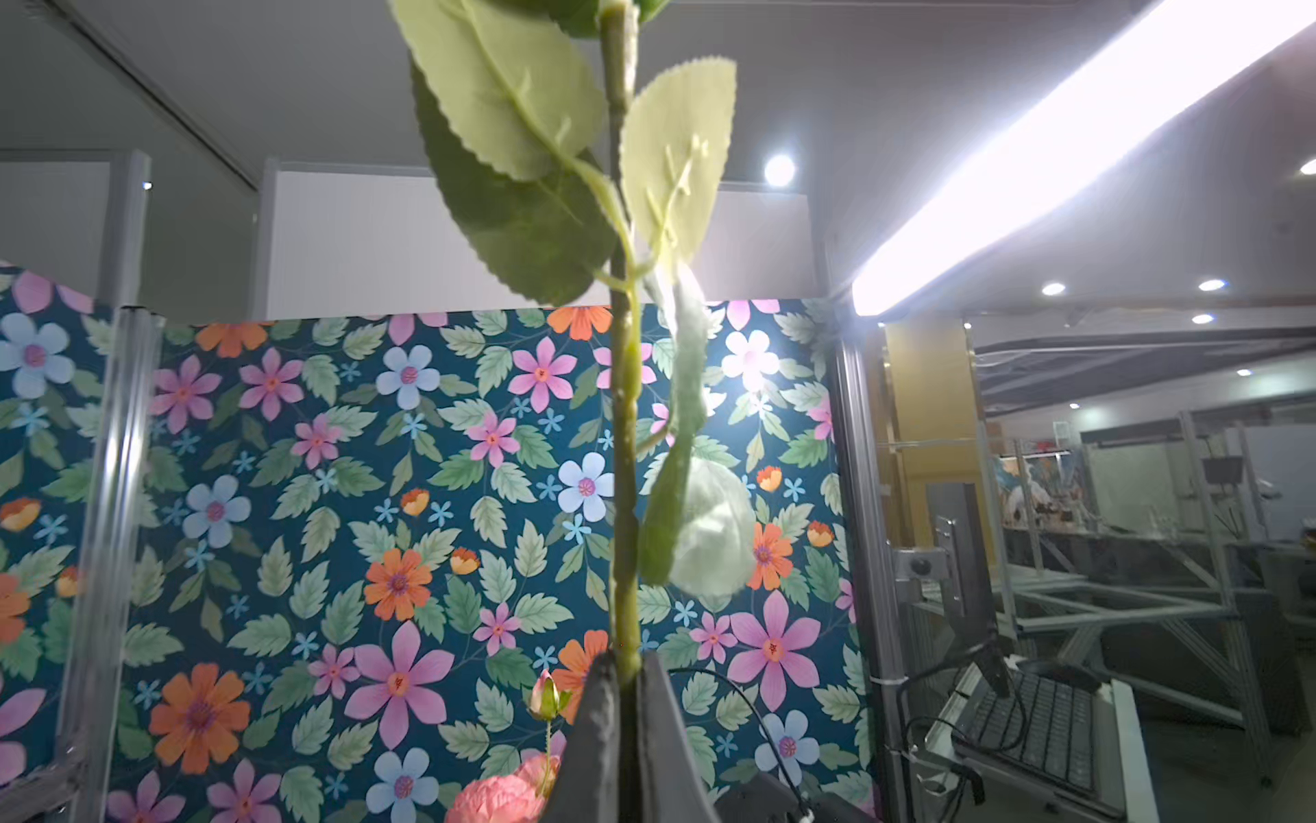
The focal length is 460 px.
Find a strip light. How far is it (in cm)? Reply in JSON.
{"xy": [1069, 136], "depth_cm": 35.4}
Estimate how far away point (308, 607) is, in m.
0.611
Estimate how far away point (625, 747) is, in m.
0.071
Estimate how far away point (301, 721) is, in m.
0.590
